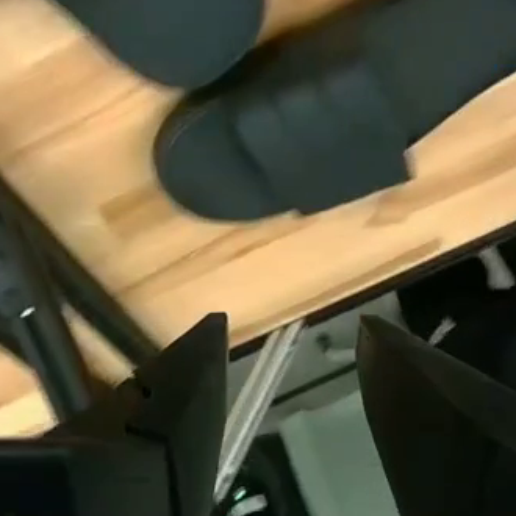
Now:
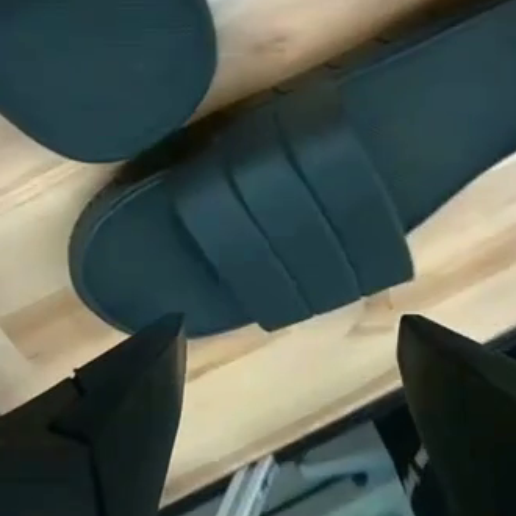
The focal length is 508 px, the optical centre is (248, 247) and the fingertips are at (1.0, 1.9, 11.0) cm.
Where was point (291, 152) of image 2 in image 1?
[320, 82]
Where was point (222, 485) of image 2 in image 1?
[258, 343]
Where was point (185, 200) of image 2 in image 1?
[240, 117]
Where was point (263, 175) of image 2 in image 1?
[298, 100]
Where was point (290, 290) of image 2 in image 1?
[316, 188]
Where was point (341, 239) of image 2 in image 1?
[355, 150]
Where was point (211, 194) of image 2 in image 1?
[260, 112]
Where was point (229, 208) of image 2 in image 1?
[272, 124]
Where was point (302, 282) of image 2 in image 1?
[326, 182]
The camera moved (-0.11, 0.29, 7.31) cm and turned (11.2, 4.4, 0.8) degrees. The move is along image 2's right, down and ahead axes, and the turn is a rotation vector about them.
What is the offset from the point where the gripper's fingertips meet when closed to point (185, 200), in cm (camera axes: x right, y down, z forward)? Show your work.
Same point in image 1: (240, 117)
Lens distortion: small, but the parallax is too slight for a reliable depth
Estimated depth ≈ 19.2 cm
Right of the camera = (x - centre x) × depth / focal length = (185 - 248) × 19.2 / 508 = -2.4 cm
Down from the camera = (y - centre y) × depth / focal length = (200 - 247) × 19.2 / 508 = -1.8 cm
Offset = (right, down, depth) - fingertips = (-2.4, -1.8, 19.2) - (1.0, 1.9, 11.0) = (-3.4, -3.7, 8.2) cm
If I closed now, would that point be between the fingertips? no
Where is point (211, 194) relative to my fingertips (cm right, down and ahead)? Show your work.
Same point in image 1: (260, 112)
Lens distortion: small
Without the rotation = (260, 112) rotated by (-11.2, -4.4, -0.8) degrees = (220, 214)
Parallax in y = 214 - 194 = 20 px
Pixels from centre = 214 - 247 = -33 px
Depth = (focal length × move down - pixels from centre × move ahead) / parallax = (508 × 0.29 - (-33) × 7.31) / 20 = (147.32 - (-241.23)) / 20 = 388.55 / 20 = 19.4 cm
Right of the camera = (x - centre x) × depth / focal length = (211 - 248) × 19.4 / 508 = -1.4 cm
Down from the camera = (y - centre y) × depth / focal length = (194 - 247) × 19.4 / 508 = -2.0 cm
Offset = (right, down, depth) - fingertips = (-1.4, -2.0, 19.4) - (1.0, 1.9, 11.0) = (-2.4, -3.9, 8.4) cm
If I closed now, would that point be between the fingertips? no
